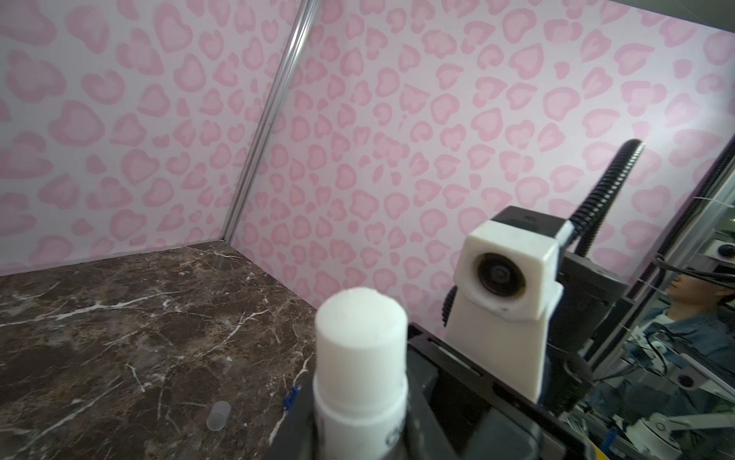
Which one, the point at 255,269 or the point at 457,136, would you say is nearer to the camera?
the point at 457,136

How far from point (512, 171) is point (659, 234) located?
1.035ft

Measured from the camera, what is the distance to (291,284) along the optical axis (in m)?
0.838

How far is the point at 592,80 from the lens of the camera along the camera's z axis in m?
0.575

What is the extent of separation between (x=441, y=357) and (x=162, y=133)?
686 millimetres

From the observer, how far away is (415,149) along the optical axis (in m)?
0.697

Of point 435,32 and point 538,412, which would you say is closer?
point 538,412

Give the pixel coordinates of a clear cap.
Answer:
(219, 414)

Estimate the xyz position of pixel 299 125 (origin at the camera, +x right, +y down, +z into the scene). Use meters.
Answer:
(-0.179, -0.297, 0.787)

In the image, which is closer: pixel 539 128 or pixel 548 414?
pixel 548 414

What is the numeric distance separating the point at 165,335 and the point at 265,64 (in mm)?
661

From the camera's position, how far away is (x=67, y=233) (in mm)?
492

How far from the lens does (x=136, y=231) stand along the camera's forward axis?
23.93 inches

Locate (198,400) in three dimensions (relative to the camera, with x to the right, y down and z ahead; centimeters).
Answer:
(-24.1, 24.2, 38.9)

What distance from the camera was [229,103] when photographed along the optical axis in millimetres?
670

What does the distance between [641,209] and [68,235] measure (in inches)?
46.49

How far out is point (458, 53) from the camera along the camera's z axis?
650mm

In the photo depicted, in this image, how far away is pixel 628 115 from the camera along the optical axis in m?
0.559
